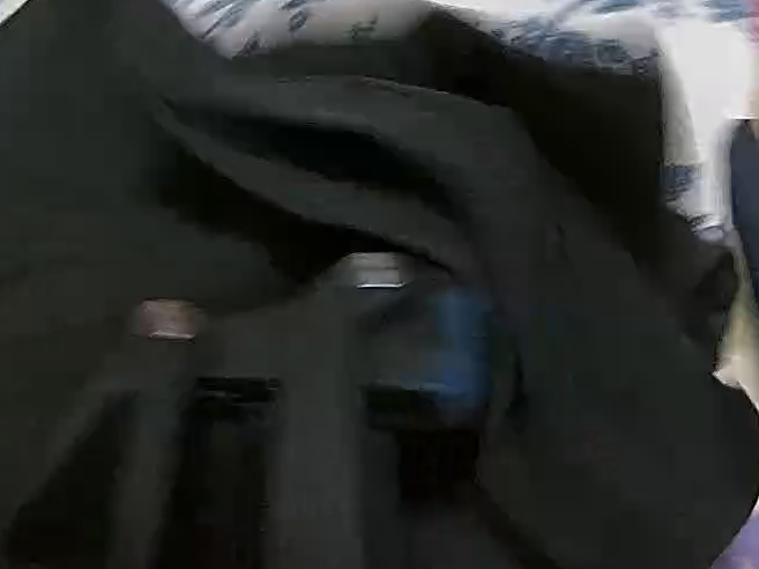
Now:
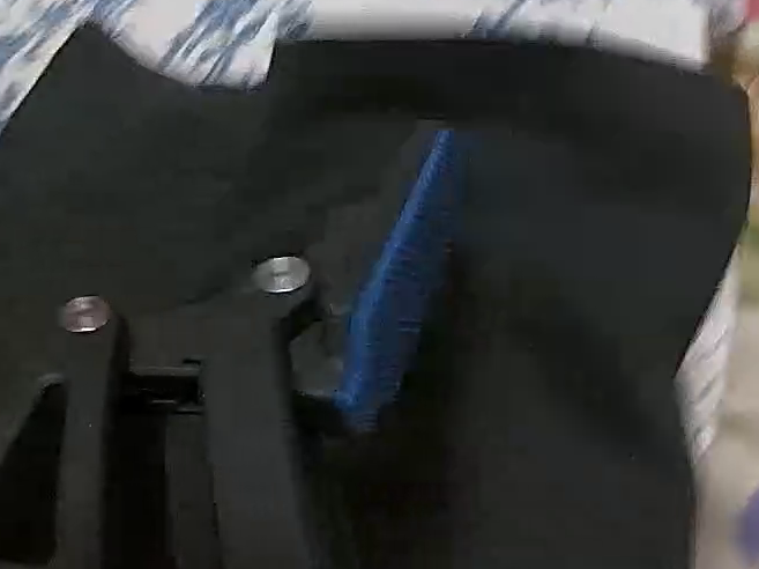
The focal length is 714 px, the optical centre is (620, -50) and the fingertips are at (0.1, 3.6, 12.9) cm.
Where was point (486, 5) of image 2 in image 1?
[535, 3]
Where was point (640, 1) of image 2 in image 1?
[695, 30]
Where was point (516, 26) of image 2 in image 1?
[571, 31]
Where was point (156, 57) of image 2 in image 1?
out of view
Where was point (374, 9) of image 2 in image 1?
out of view
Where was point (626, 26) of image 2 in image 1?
[680, 52]
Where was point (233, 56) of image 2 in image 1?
[248, 8]
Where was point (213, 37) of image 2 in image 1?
out of view
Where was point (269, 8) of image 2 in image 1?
out of view
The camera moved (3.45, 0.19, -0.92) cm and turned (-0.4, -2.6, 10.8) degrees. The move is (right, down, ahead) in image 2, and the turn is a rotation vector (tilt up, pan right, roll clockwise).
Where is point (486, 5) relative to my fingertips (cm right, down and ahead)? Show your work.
In image 1: (535, 3)
Lens distortion: small
Without the rotation = (535, 3) rotated by (0.4, 2.6, -10.8) degrees = (578, 10)
Shift in x = 578 - 486 = 92 px
Pixels from centre = 578 - 620 = -42 px
Depth = (focal length × move right - pixels from centre × move ahead) / shift = (714 × 3.45 - (-42) × (-0.92)) / 92 = (2463.3 - 38.64) / 92 = 2424.66 / 92 = 26.4 cm
Right of the camera = (x - centre x) × depth / focal length = (486 - 620) × 26.4 / 714 = -5.0 cm
Down from the camera = (y - centre y) × depth / focal length = (5 - (-50)) × 26.4 / 714 = 2.0 cm
From the fingertips = (right, down, depth) - fingertips = (-5.0, 2.0, 26.4) - (0.1, 3.6, 12.9) = (-5.1, -1.6, 13.5) cm
If I closed now, would that point be between the fingertips? no
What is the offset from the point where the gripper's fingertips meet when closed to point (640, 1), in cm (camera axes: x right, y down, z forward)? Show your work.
In image 1: (695, 30)
Lens distortion: small
Without the rotation = (695, 30) rotated by (0.4, 2.6, -10.8) degrees = (741, 7)
Shift in x = 741 - 640 = 101 px
Pixels from centre = 741 - 620 = 121 px
Depth = (focal length × move right - pixels from centre × move ahead) / shift = (714 × 3.45 - 121 × (-0.92)) / 101 = (2463.3 - (-111.32)) / 101 = 2574.62 / 101 = 25.5 cm
Right of the camera = (x - centre x) × depth / focal length = (640 - 620) × 25.5 / 714 = 0.7 cm
Down from the camera = (y - centre y) × depth / focal length = (1 - (-50)) × 25.5 / 714 = 1.8 cm
From the fingertips = (right, down, depth) - fingertips = (0.7, 1.8, 25.5) - (0.1, 3.6, 12.9) = (0.6, -1.8, 12.6) cm
If I closed now, would that point be between the fingertips? no
